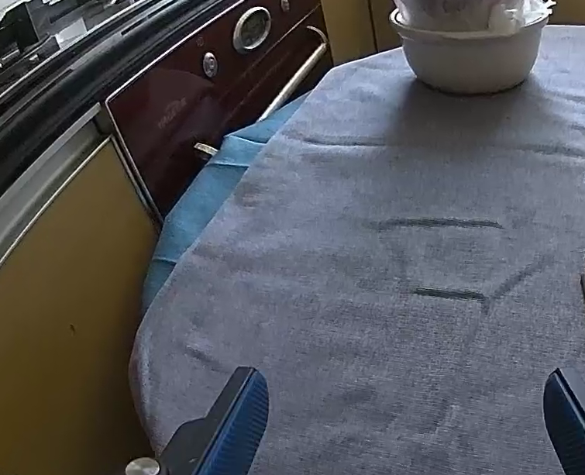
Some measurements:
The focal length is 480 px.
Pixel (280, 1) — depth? 0.678 meters
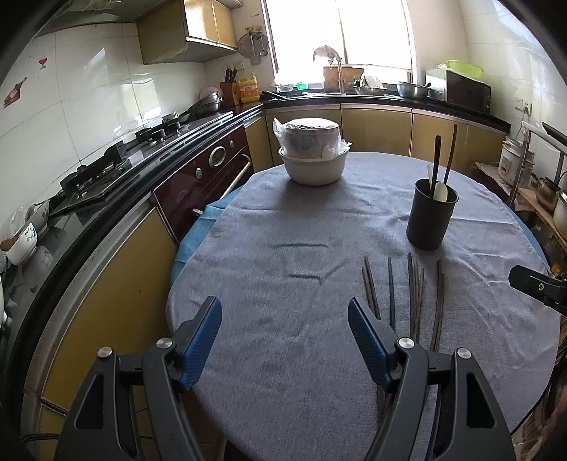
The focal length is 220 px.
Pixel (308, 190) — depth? 0.520 meters
